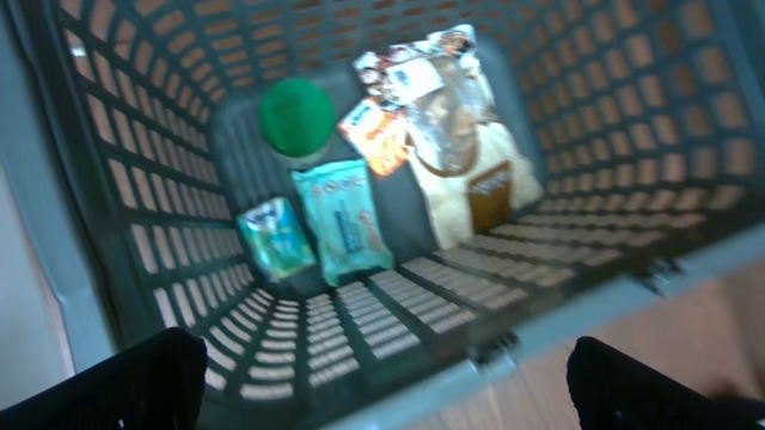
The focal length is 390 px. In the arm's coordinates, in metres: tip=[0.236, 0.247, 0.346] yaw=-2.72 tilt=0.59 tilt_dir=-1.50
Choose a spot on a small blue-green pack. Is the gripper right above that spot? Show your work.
Small blue-green pack: at (269, 226)
Where the gripper would land: (313, 275)
Gap right in the picture ~ -0.045 m
Gap up in the picture ~ 0.049 m
Picture right, in the arm's axes = (cos(yaw), sin(yaw)) = (cos(-2.72), sin(-2.72)) = (-0.912, -0.409)
Picture up, in the arm's axes = (-sin(yaw), cos(yaw)) = (0.409, -0.912)
Move = gap right * picture right + gap up * picture up = -0.045 * (-0.912, -0.409) + 0.049 * (0.409, -0.912) = (0.061, -0.026) m
Target = tip + move = (0.236, 0.247) + (0.061, -0.026) = (0.297, 0.221) m
Length of the move = sqrt(0.061**2 + (-0.026)**2) = 0.066 m
Lined up (within 0.02 m)? 0.066 >= 0.02, so no
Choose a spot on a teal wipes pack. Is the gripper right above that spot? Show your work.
Teal wipes pack: at (332, 185)
Where the gripper would land: (313, 275)
Gap right in the picture ~ 0.017 m
Gap up in the picture ~ 0.093 m
Picture right, in the arm's axes = (cos(yaw), sin(yaw)) = (cos(-2.72), sin(-2.72)) = (-0.912, -0.409)
Picture up, in the arm's axes = (-sin(yaw), cos(yaw)) = (0.409, -0.912)
Move = gap right * picture right + gap up * picture up = 0.017 * (-0.912, -0.409) + 0.093 * (0.409, -0.912) = (0.023, -0.092) m
Target = tip + move = (0.236, 0.247) + (0.023, -0.092) = (0.259, 0.155) m
Length of the move = sqrt(0.023**2 + (-0.092)**2) = 0.095 m
Lined up (within 0.02 m)? 0.095 >= 0.02, so no
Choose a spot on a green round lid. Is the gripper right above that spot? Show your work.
Green round lid: at (295, 112)
Where the gripper would land: (313, 275)
Gap right in the picture ~ -0.024 m
Gap up in the picture ~ 0.145 m
Picture right, in the arm's axes = (cos(yaw), sin(yaw)) = (cos(-2.72), sin(-2.72)) = (-0.912, -0.409)
Picture up, in the arm's axes = (-sin(yaw), cos(yaw)) = (0.409, -0.912)
Move = gap right * picture right + gap up * picture up = -0.024 * (-0.912, -0.409) + 0.145 * (0.409, -0.912) = (0.081, -0.122) m
Target = tip + move = (0.236, 0.247) + (0.081, -0.122) = (0.317, 0.125) m
Length of the move = sqrt(0.081**2 + (-0.122)**2) = 0.146 m
Lined up (within 0.02 m)? 0.146 >= 0.02, so no
